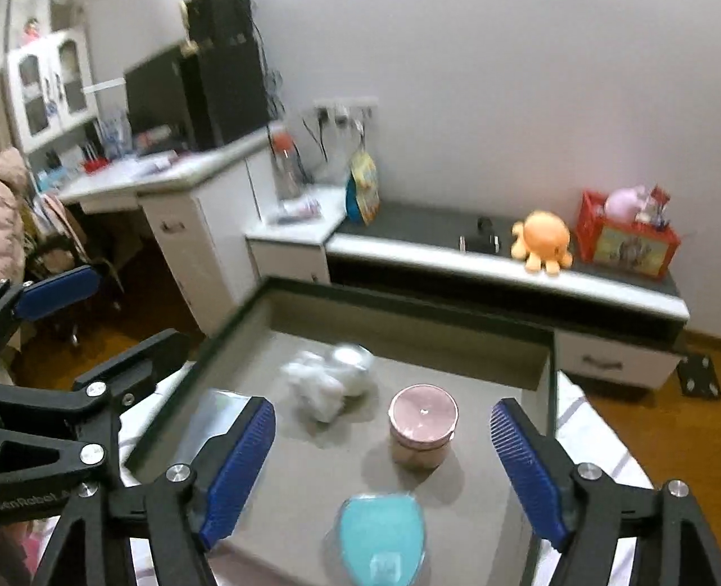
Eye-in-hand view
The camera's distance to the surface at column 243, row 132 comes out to 105.1 centimeters.
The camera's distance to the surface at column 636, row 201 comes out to 75.6 centimeters.
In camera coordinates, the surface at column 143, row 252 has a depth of 205.4 centimeters.
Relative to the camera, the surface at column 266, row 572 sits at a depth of 17.3 centimeters.
